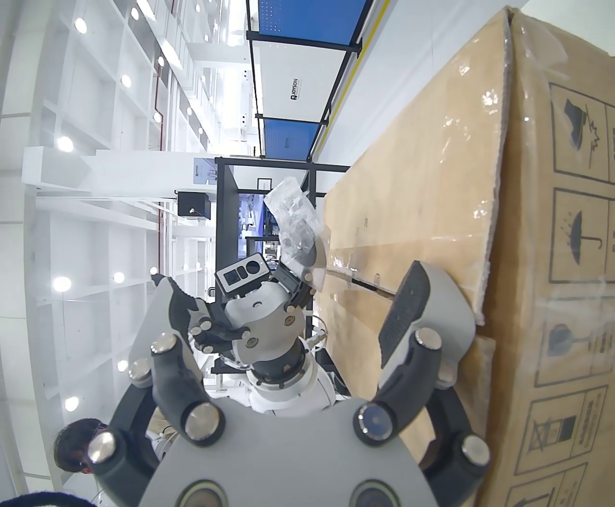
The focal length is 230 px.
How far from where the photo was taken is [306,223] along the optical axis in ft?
0.61

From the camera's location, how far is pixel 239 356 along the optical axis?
0.649 feet

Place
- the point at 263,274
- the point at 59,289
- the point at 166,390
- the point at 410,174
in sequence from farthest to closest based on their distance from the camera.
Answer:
1. the point at 59,289
2. the point at 263,274
3. the point at 410,174
4. the point at 166,390

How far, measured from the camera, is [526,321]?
0.243 ft

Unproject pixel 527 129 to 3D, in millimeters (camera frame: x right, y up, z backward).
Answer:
(74, 40, -71)

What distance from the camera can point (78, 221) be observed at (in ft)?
10.57

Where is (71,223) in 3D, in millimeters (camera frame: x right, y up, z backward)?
(-3310, 365, -3122)

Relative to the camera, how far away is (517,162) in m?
0.07

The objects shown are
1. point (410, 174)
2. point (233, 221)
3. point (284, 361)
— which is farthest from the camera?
point (233, 221)

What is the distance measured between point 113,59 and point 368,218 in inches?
202.95

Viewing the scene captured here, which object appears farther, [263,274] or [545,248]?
[263,274]

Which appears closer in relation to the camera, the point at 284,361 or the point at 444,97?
the point at 444,97

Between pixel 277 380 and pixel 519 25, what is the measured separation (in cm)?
28.2

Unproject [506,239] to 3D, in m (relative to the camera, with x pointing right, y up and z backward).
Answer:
(0.072, 0.004, -0.079)

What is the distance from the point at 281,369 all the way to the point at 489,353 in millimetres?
187

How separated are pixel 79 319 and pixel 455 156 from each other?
468.5 cm

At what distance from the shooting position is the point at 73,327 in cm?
310.5

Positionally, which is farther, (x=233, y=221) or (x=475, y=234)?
(x=233, y=221)

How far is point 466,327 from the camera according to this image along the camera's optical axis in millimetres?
76

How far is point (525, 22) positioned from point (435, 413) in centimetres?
13.9

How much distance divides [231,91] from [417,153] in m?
6.24

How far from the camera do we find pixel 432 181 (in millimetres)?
107

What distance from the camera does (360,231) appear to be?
0.673ft
